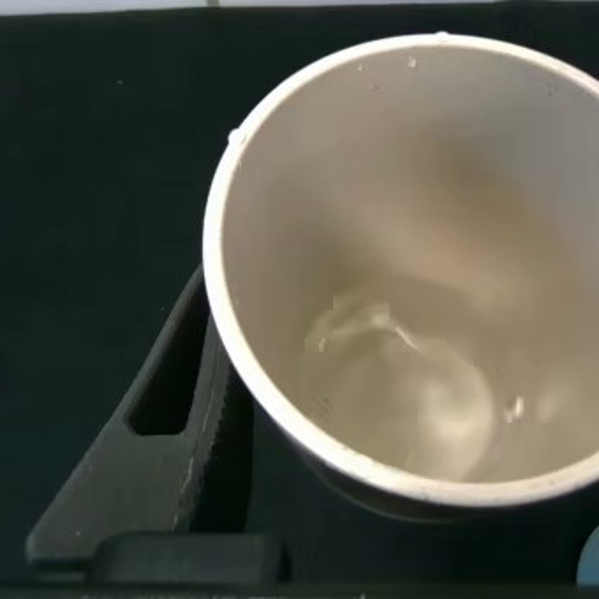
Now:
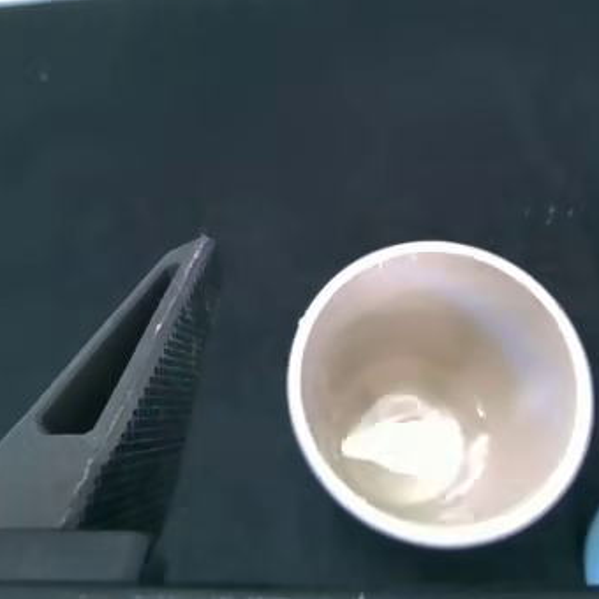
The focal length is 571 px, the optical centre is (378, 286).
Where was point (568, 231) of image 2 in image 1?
hidden
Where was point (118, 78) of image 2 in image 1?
[185, 89]
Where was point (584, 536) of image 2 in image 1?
[579, 553]
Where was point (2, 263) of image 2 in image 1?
[70, 251]
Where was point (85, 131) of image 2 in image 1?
[151, 136]
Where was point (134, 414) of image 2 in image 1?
on the gripper
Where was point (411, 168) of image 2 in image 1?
hidden
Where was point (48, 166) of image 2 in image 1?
[116, 166]
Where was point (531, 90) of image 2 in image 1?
hidden
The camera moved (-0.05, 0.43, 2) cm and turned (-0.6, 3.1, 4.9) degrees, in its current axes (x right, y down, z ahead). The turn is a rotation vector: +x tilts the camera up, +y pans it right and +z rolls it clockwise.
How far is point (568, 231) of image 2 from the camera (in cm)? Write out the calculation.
In image 1: hidden, so can't triangulate
Depth by eye ≈ 28.1 cm
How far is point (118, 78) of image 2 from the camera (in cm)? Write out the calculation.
In image 1: (185, 89)
Lens distortion: small
Corrected for the turn = (185, 89) rotated by (0.6, -3.1, -4.9) degrees = (132, 97)
Disparity in y = 97 - 78 = 19 px
Pixels from centre = 97 - 286 = -189 px
Depth = (focal length · move down - pixels from centre · move ahead) / disparity = (571 · 0.43 - (-189) · 2) / 19 = (245.53 - (-378)) / 19 = 623.53 / 19 = 32.8 cm
